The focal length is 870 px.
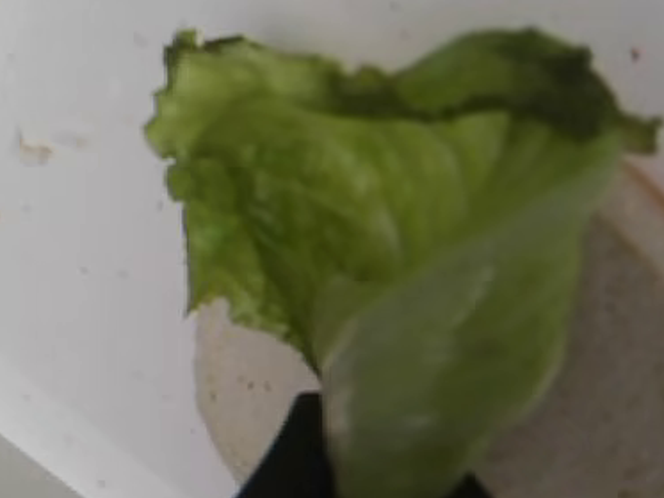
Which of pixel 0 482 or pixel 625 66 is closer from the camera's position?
pixel 625 66

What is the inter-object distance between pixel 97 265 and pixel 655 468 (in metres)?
0.113

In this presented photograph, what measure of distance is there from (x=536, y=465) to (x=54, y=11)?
11.8 cm

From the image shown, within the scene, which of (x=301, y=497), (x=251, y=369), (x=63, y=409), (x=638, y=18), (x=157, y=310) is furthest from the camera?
(x=63, y=409)

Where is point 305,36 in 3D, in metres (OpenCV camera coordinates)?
(-0.005, -0.036, 0.147)

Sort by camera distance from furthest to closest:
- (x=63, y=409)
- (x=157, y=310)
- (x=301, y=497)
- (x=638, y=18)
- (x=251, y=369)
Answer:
(x=63, y=409), (x=157, y=310), (x=251, y=369), (x=638, y=18), (x=301, y=497)

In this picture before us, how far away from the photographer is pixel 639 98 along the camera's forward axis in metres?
0.131

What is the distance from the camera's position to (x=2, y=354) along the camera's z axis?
19.9 cm

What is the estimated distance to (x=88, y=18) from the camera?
0.526ft

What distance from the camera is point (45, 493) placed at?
20.5 centimetres

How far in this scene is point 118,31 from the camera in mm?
159

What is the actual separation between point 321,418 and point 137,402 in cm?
9.4

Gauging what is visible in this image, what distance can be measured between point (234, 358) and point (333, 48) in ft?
0.190

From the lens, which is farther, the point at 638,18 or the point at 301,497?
the point at 638,18

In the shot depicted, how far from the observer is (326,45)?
0.479ft

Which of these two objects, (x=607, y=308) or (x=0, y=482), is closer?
(x=607, y=308)

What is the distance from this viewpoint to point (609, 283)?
0.434 ft

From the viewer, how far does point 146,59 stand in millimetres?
159

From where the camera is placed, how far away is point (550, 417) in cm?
14.1

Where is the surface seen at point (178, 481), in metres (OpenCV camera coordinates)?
(-0.033, 0.051, 0.194)

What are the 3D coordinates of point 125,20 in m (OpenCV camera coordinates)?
(-0.037, -0.041, 0.158)

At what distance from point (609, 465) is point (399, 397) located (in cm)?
6.1

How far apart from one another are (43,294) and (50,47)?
2.10 inches
